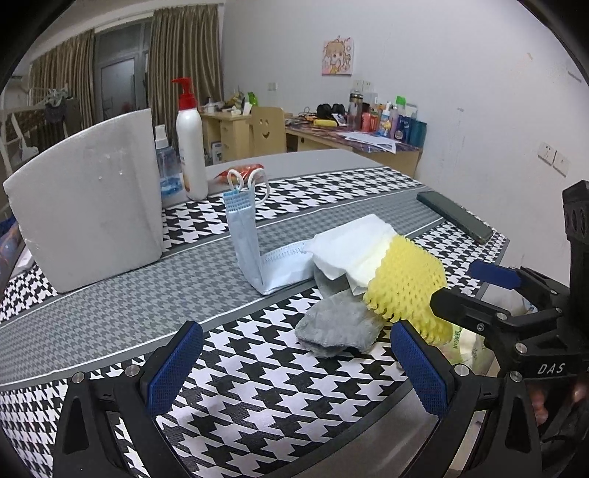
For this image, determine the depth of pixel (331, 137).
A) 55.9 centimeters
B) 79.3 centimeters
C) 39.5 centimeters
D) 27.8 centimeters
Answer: B) 79.3 centimeters
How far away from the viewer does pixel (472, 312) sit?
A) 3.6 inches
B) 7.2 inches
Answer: A) 3.6 inches
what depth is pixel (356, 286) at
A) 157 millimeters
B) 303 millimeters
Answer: A) 157 millimeters
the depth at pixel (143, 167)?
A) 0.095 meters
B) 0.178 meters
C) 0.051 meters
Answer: B) 0.178 meters
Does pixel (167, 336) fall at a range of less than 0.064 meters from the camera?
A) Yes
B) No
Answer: B) No
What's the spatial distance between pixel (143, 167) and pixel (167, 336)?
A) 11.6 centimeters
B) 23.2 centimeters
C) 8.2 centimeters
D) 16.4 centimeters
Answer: D) 16.4 centimeters
